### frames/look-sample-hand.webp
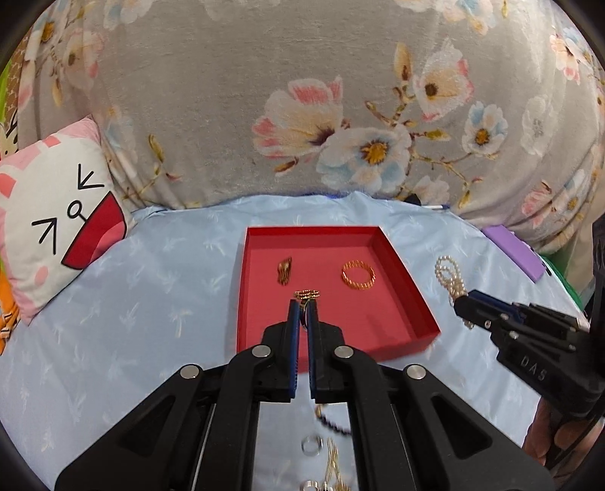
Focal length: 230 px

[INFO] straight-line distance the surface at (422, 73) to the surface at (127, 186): 0.716 metres
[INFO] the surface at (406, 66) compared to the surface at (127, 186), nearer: The surface at (406, 66)
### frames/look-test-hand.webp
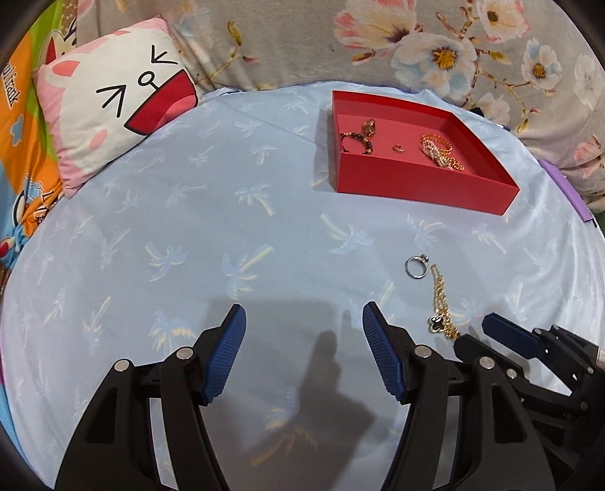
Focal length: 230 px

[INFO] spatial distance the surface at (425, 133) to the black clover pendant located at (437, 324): 0.355 metres
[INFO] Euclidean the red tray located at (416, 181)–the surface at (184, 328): 0.249 metres
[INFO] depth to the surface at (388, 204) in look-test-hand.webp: 0.231 metres
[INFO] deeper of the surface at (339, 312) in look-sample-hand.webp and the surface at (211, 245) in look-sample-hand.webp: The surface at (211, 245) in look-sample-hand.webp
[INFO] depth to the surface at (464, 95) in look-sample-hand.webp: 0.346 metres
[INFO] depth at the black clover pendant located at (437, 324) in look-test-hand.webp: 0.149 metres
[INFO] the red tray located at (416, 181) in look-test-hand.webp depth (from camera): 0.214 metres
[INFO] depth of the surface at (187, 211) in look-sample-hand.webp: 0.489 metres
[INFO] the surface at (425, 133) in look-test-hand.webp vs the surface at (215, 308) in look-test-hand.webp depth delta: 0.192 metres
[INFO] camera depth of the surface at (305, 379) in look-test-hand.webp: 0.129 metres
